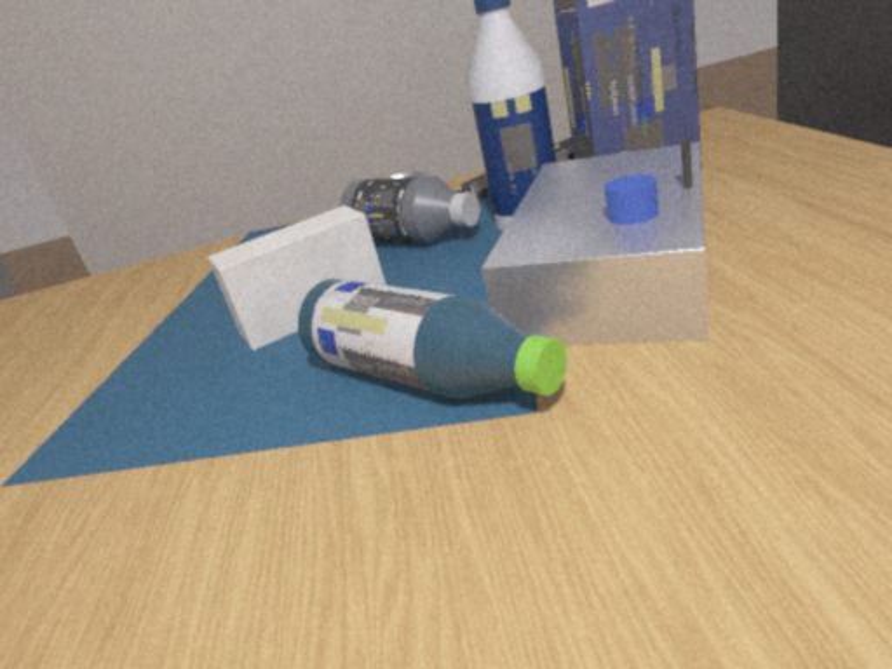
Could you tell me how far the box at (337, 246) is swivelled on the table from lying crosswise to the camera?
30 degrees
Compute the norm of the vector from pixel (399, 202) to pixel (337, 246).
4.3 in
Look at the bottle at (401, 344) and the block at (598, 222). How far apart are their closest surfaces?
0.6 in
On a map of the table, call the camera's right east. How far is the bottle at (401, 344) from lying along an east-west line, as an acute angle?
40 degrees
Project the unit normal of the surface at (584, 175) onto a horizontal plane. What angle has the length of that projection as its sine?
0 degrees
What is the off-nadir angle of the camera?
63 degrees
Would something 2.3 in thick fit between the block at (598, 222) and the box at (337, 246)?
yes
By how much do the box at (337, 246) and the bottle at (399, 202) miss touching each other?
2.2 in
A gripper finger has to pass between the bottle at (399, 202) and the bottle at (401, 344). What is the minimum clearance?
5.9 in
